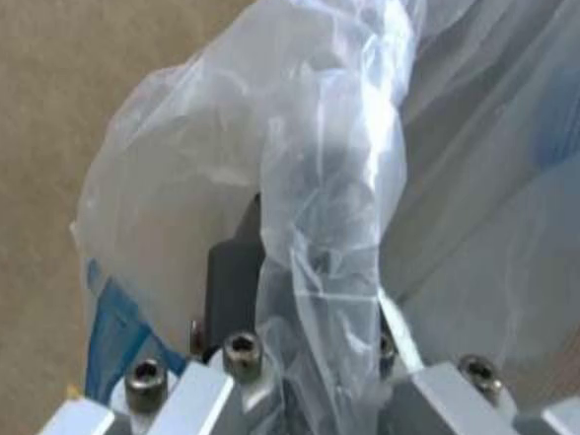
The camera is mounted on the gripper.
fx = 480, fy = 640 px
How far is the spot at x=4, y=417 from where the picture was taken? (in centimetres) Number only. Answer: 40.7
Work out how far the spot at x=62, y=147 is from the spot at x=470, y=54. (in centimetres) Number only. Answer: 48.7
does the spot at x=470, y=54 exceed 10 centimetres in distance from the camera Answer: Yes
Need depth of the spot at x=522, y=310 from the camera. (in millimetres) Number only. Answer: 232
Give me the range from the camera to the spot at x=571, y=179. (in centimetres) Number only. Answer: 21.3
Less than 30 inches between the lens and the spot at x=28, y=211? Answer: Yes
